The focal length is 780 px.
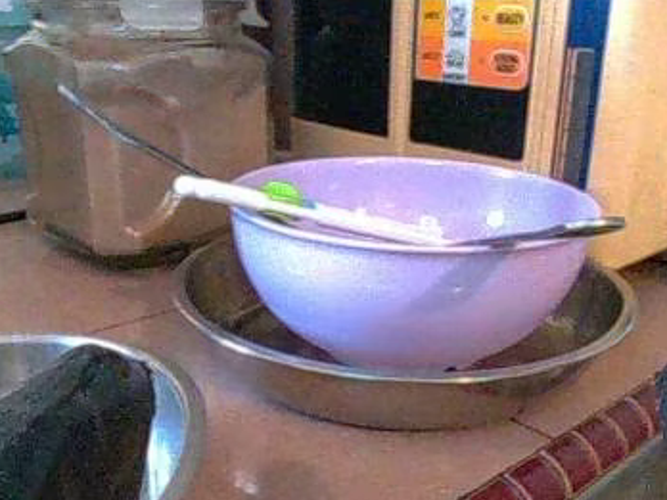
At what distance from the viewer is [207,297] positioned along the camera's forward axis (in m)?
0.321

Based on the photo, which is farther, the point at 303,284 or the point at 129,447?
the point at 303,284

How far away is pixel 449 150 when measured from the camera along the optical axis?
0.396 meters

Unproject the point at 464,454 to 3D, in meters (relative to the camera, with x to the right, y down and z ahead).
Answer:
(0.044, 0.068, 0.249)

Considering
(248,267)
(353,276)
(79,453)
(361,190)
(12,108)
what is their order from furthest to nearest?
(12,108) → (361,190) → (248,267) → (353,276) → (79,453)

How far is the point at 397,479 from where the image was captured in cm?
23.5

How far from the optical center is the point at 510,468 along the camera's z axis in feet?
0.793

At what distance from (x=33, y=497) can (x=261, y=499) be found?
169 mm

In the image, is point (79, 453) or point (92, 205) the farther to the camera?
point (92, 205)

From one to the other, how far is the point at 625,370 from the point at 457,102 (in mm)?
157

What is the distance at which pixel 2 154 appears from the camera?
60.2cm

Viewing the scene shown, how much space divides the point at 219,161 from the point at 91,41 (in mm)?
84

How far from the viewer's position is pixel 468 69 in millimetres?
380

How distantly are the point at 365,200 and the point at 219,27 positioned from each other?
0.118 m

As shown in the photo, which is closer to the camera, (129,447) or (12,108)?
(129,447)

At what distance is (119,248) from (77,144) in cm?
5.5

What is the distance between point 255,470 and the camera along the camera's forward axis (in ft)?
0.781

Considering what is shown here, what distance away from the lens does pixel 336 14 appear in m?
0.442

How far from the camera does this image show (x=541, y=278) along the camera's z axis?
0.256 meters

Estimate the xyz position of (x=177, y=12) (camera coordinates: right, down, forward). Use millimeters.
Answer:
(-74, -112, 377)

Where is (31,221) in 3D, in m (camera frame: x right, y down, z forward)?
(-0.175, -0.016, 0.453)

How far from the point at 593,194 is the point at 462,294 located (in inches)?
5.12

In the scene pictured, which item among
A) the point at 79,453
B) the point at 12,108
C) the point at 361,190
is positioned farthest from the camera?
the point at 12,108
